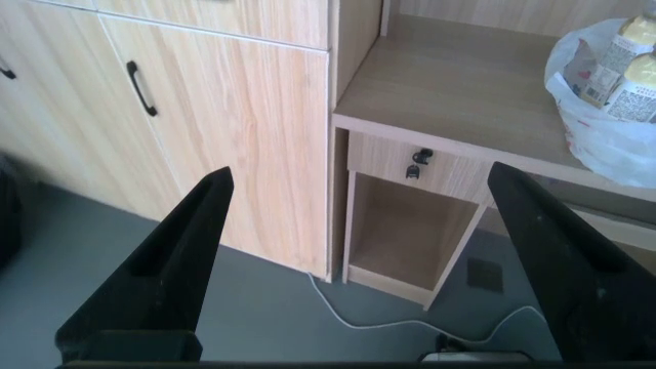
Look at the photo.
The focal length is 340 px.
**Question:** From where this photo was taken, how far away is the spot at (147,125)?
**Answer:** approx. 71.6 cm

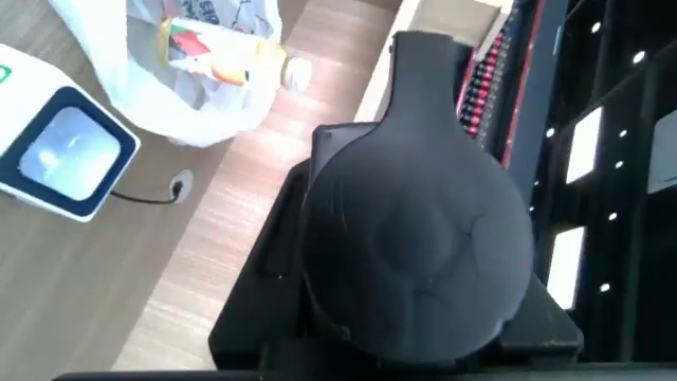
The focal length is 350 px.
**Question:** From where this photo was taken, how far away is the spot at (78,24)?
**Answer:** approx. 23.7 cm

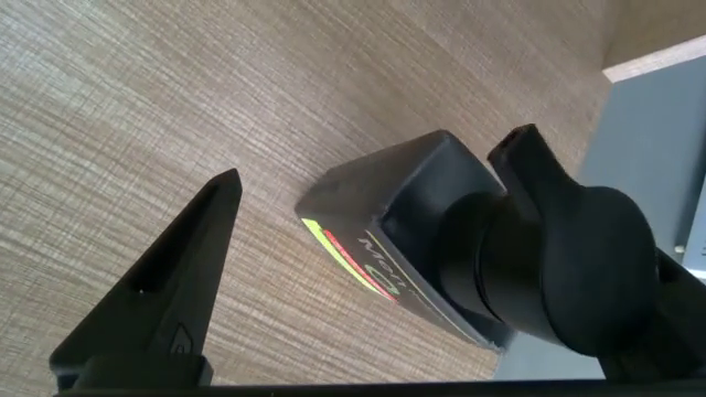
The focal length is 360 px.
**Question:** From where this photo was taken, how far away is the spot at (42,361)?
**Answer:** approx. 14.7 cm

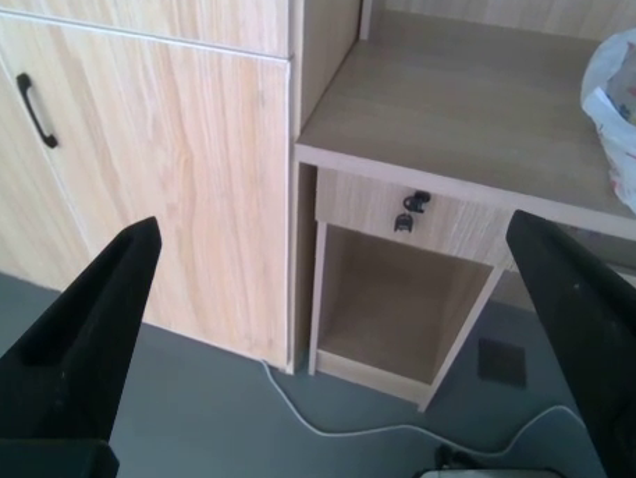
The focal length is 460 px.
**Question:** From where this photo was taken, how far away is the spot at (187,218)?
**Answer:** approx. 70.0 cm

